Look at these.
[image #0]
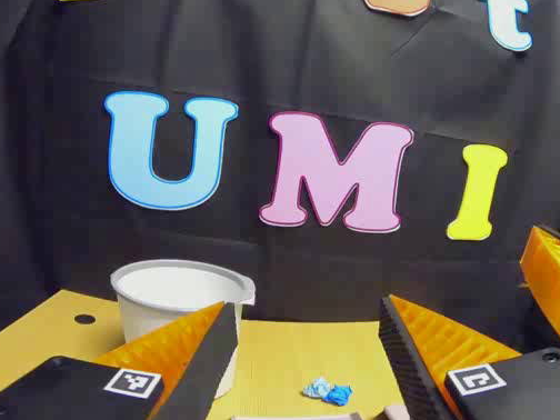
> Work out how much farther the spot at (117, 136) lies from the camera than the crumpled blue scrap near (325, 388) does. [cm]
19.9 centimetres
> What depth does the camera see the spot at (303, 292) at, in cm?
90.4 centimetres
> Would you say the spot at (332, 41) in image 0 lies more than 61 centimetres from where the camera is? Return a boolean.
true
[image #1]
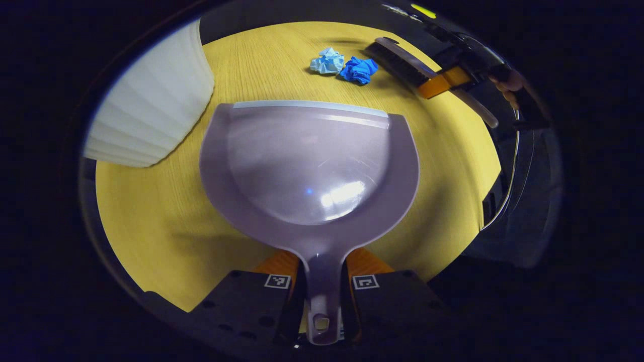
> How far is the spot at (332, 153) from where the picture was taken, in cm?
16.0 centimetres
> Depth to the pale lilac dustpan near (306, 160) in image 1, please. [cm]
15.7 centimetres
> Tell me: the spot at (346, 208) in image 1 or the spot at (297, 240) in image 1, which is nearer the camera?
the spot at (297, 240) in image 1
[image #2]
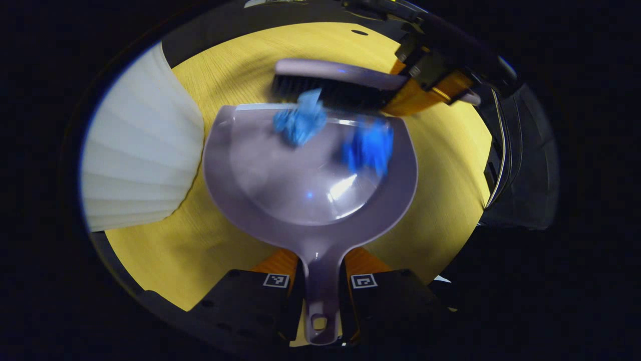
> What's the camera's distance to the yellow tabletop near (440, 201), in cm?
19.0 centimetres
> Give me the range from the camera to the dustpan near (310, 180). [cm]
15.8 centimetres
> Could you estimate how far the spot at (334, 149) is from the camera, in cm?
16.2 centimetres
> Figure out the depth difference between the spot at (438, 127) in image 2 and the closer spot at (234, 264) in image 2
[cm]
5.6 centimetres
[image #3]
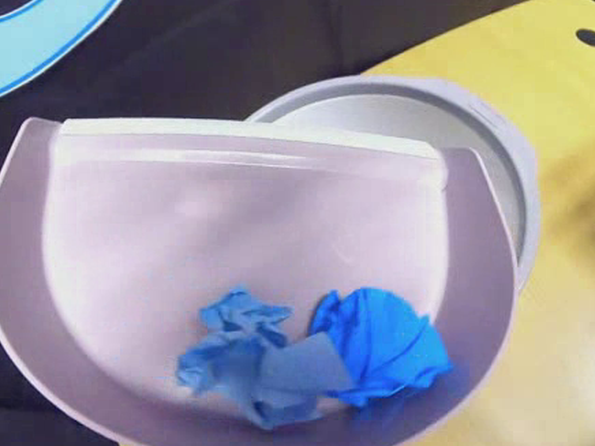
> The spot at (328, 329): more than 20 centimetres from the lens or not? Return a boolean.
false
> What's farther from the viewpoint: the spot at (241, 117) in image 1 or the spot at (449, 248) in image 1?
the spot at (449, 248) in image 1
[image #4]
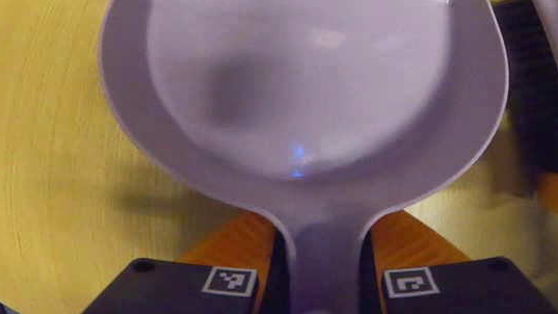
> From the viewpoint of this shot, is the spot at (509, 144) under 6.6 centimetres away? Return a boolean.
false
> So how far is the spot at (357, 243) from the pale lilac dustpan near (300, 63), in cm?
9.5 centimetres
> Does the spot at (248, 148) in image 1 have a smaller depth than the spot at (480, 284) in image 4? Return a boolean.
false
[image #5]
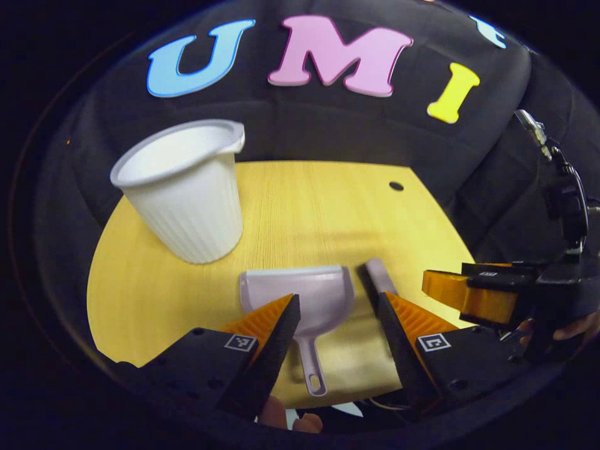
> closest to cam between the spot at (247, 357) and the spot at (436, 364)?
the spot at (436, 364)
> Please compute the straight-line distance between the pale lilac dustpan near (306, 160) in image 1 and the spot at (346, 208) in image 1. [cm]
6.7 centimetres
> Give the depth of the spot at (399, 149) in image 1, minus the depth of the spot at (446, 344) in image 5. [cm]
10.5 centimetres
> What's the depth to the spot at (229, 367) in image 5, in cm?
5.5 centimetres
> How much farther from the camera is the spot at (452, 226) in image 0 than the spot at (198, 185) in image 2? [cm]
72.2 centimetres
